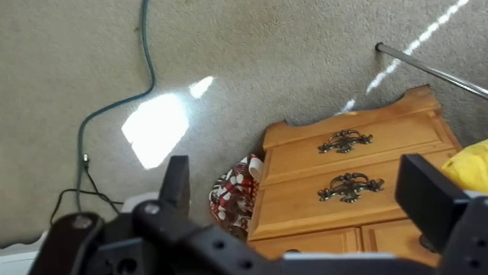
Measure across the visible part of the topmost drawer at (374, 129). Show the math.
Physical span ≈ 34.3 cm
Endpoints: (266, 151), (440, 117)
Span in pixels = √((440 − 266)² + (151 − 117)²) = 177 px
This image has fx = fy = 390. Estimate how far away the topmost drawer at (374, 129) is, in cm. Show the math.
Depth = focal length × physical span / span in pixels = 390 × 34.3 / 177 = 75.6 cm
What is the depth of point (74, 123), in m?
1.103
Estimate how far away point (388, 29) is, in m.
0.778
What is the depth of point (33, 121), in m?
1.139
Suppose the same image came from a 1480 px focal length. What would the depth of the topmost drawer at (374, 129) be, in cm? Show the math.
Depth = focal length × physical span / span in pixels = 1480 × 34.3 / 177 = 286.8 cm
